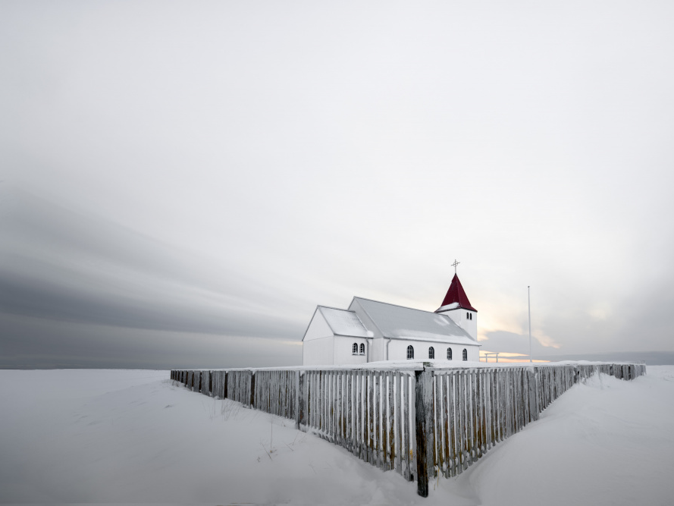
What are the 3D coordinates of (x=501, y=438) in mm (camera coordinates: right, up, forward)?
(3190, -3639, 6644)

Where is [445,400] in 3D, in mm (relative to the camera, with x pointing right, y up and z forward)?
(1691, -2351, 5338)

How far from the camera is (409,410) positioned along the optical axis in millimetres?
5029

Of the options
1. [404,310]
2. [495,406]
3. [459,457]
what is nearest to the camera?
[459,457]

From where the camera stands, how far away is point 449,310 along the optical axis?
42.7 meters

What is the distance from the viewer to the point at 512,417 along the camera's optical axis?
7161mm

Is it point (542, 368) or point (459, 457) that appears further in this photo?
point (542, 368)

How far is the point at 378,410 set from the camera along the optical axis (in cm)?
561

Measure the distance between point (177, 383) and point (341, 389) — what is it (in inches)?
906

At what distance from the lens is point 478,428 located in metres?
5.96

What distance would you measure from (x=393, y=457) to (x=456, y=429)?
110 cm

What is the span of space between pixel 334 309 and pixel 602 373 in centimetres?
2027

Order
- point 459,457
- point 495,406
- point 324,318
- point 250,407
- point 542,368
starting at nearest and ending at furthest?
point 459,457
point 495,406
point 542,368
point 250,407
point 324,318

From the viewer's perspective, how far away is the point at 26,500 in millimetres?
4328

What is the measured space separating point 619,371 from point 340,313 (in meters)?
19.8

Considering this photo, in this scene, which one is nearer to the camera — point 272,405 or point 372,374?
point 372,374

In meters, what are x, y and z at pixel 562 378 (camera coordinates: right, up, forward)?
(6.89, -3.88, 10.49)

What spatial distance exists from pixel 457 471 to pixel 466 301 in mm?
40983

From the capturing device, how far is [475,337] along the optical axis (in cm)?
4256

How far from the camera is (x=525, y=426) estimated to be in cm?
765

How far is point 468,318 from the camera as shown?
42644mm

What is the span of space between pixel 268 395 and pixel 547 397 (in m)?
7.75
